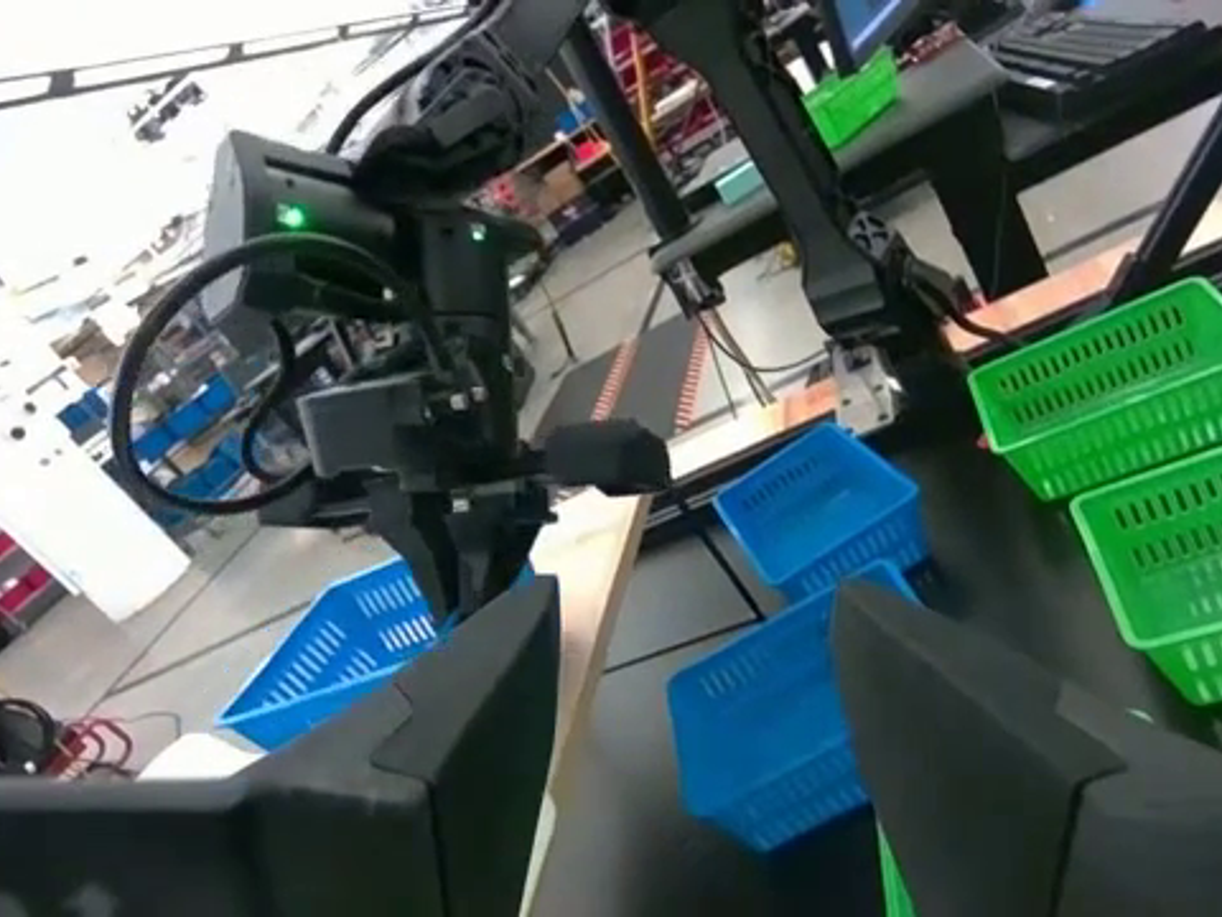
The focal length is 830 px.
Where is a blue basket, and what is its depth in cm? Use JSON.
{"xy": [754, 701], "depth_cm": 52.6}
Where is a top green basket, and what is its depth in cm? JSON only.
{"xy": [846, 103], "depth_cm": 103.5}
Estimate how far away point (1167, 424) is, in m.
0.492
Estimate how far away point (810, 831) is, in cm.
43.9
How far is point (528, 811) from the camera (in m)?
0.087
